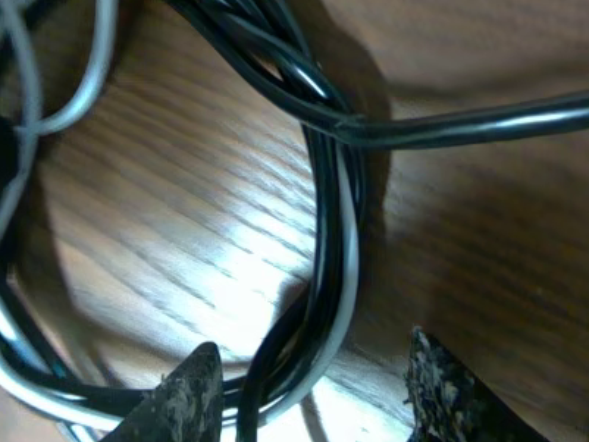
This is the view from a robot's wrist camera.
How far is pixel (x=102, y=294) from where the picture was taken? No need to be exact. Reply in plain English.
Roughly 12 centimeters from the viewpoint.
Please report the distance between the lens and pixel (x=157, y=124). No need to be exact. Reply in plain English.
11 centimeters, roughly.
How far is pixel (x=551, y=401) from pixel (x=102, y=294)? No need to be exact. Reply in plain English.
Approximately 11 centimeters.
the depth at pixel (x=407, y=406)? No need to be exact. Reply in plain English.
Around 10 centimeters.
Along the viewing direction, how far away is pixel (x=244, y=87)? No need to be exact. Reply in plain English.
The depth is 10 centimeters.
What's the range from the camera to pixel (x=551, y=401)? No need to be exact. Reply in plain English.
About 9 centimeters from the camera.
Camera distance of pixel (x=278, y=147)? No need to be exact. Reply in plain English.
That's 10 centimeters.
